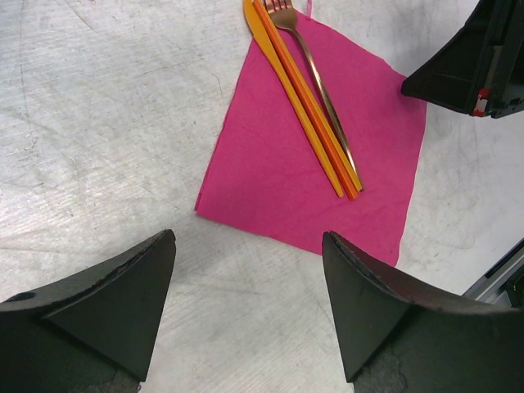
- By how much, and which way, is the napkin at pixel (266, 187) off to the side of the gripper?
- 0.9 cm right
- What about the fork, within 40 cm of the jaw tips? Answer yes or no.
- yes
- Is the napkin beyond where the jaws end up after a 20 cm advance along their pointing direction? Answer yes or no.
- no
